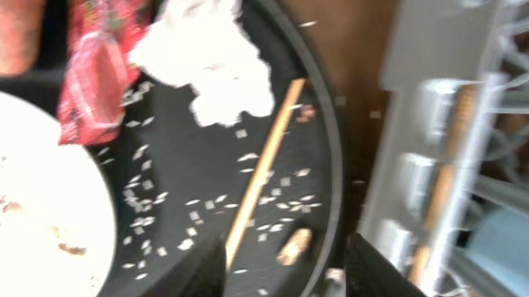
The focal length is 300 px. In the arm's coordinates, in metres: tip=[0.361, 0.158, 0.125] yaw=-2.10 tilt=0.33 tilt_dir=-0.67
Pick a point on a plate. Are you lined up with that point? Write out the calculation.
Plate: pixel (49, 176)
Going straight down, the gripper lands at: (272, 168)
Gap right in the image ≈ -0.162 m
Gap up in the image ≈ -0.006 m
Image right, in the arm's axes = (cos(yaw), sin(yaw)) = (cos(-2.10), sin(-2.10)) = (-0.505, -0.863)
Image up, in the arm's axes = (-sin(yaw), cos(yaw)) = (0.863, -0.505)
Move = gap right × image right + gap up × image up = -0.162 × (-0.505, -0.863) + (-0.006) × (0.863, -0.505) = (0.077, 0.143) m
New position = tip + move = (0.361, 0.158) + (0.077, 0.143) = (0.438, 0.301) m
Length of the move = √(0.077² + 0.143²) = 0.162 m
Lined up (within 0.02 m)? 0.162 ≥ 0.02, so no
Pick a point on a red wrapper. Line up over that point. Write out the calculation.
Red wrapper: pixel (110, 17)
Going straight down, the gripper lands at: (272, 168)
Gap right in the image ≈ -0.109 m
Gap up in the image ≈ 0.104 m
Image right, in the arm's axes = (cos(yaw), sin(yaw)) = (cos(-2.10), sin(-2.10)) = (-0.505, -0.863)
Image up, in the arm's axes = (-sin(yaw), cos(yaw)) = (0.863, -0.505)
Move = gap right × image right + gap up × image up = -0.109 × (-0.505, -0.863) + 0.104 × (0.863, -0.505) = (0.145, 0.042) m
New position = tip + move = (0.361, 0.158) + (0.145, 0.042) = (0.506, 0.200) m
Length of the move = √(0.145² + 0.042²) = 0.151 m
Lined up already (within 0.02 m)? 0.151 ≥ 0.02, so no
